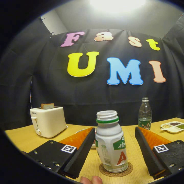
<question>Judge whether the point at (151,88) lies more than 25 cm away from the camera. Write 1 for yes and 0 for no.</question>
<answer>1</answer>
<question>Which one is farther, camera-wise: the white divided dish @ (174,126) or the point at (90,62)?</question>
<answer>point at (90,62)</answer>
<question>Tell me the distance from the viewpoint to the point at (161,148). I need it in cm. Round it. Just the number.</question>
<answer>4</answer>
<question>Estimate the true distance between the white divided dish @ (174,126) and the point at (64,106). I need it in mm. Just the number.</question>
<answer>832</answer>
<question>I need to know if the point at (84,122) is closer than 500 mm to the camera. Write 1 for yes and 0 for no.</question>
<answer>0</answer>
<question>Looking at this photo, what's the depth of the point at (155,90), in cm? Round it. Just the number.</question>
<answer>61</answer>
